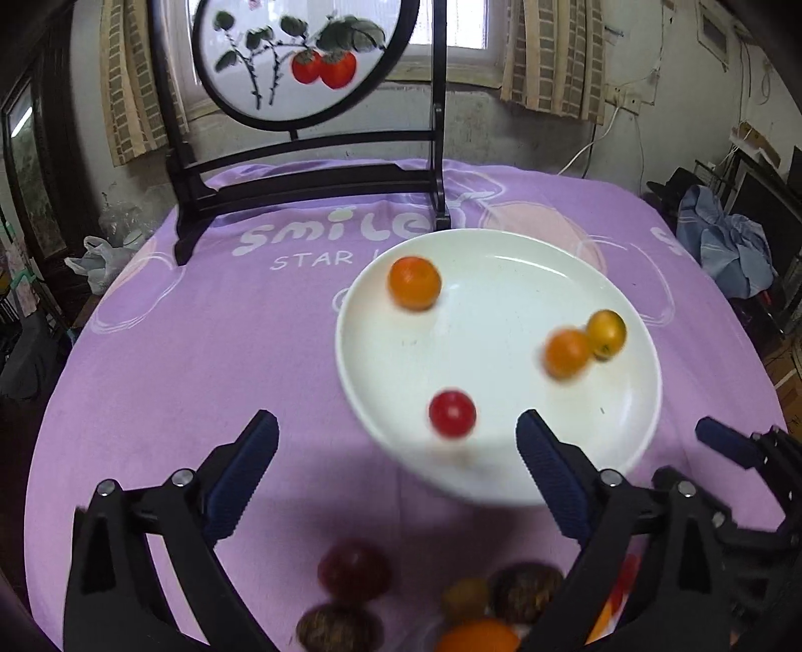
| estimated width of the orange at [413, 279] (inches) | 1.6 |
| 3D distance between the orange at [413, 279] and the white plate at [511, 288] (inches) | 3.9 |
